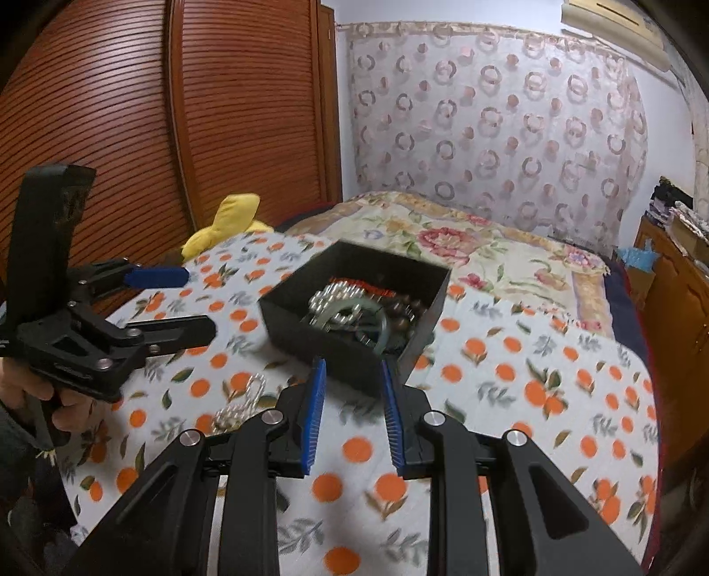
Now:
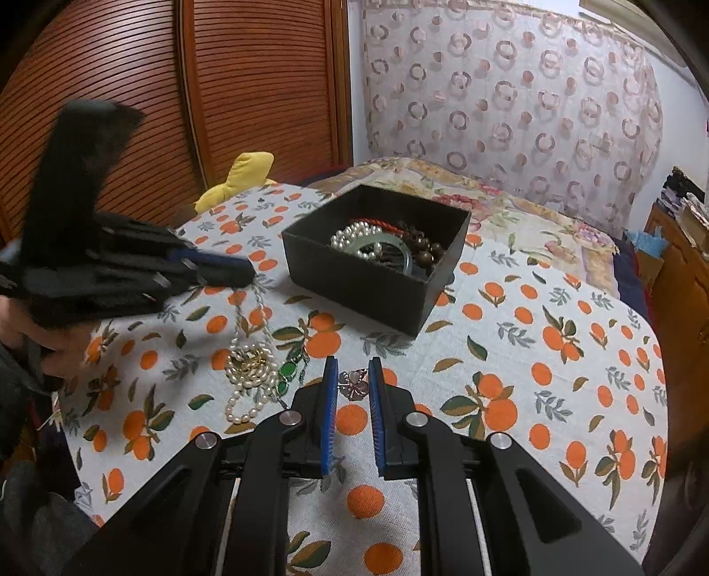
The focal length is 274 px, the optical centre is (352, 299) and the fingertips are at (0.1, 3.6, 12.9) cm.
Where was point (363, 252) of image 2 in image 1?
[341, 315]
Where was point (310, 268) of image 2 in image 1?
[288, 335]
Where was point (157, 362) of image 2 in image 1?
[145, 421]
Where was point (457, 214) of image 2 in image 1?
[437, 273]
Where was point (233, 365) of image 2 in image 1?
[217, 431]
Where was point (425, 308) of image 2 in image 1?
[402, 375]
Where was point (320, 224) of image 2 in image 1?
[297, 288]
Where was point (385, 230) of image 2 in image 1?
[364, 291]
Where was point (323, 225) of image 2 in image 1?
[301, 288]
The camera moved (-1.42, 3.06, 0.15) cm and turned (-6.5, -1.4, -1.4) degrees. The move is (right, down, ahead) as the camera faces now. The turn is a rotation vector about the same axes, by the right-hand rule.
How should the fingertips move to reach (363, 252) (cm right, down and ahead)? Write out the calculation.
In image 1: (341, 315)
Lens distortion: small
Corrected for the turn = (341, 315) rotated by (6.5, 1.4, 1.4) degrees = (348, 284)
Shift in y = 284 - 252 = 32 px
Pixels from centre = 284 - 299 = -15 px
Depth = (focal length * move down - pixels from centre * move ahead) / shift = (274 * 3.06 - (-15) * 0.15) / 32 = (838.44 - (-2.25)) / 32 = 840.69 / 32 = 26.3 cm
Right of the camera = (x - centre x) * depth / focal length = (363 - 352) * 26.3 / 274 = 1.1 cm
Down from the camera = (y - centre y) * depth / focal length = (252 - 299) * 26.3 / 274 = -4.5 cm
From the fingertips = (right, down, depth) - fingertips = (1.1, -4.5, 26.3) - (0.1, 3.6, 12.9) = (1.0, -8.1, 13.4) cm
If I closed now, would that point be between the fingertips? no
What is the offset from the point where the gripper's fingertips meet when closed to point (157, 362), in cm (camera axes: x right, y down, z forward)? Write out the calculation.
In image 1: (145, 421)
Lens distortion: too large to triangulate
Estimated depth ~ 19.0 cm
Right of the camera ~ -17.1 cm
Down from the camera ~ 5.5 cm
From the fingertips = (right, down, depth) - fingertips = (-17.1, 5.5, 19.0) - (0.1, 3.6, 12.9) = (-17.2, 1.9, 6.1) cm
If I closed now, would that point be between the fingertips? no
